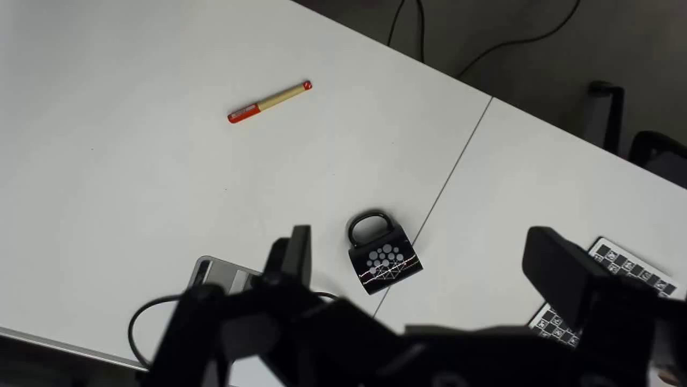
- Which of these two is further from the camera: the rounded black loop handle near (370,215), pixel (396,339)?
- My answer is the rounded black loop handle near (370,215).
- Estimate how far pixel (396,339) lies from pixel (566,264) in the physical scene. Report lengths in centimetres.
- About 8.1 cm apart.
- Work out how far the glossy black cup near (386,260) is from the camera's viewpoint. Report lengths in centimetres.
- Maybe 60.2 cm.
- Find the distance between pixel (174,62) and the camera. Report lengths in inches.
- The depth is 22.1 in.
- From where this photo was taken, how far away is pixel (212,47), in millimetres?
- It's 559 mm away.
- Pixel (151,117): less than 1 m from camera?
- Yep
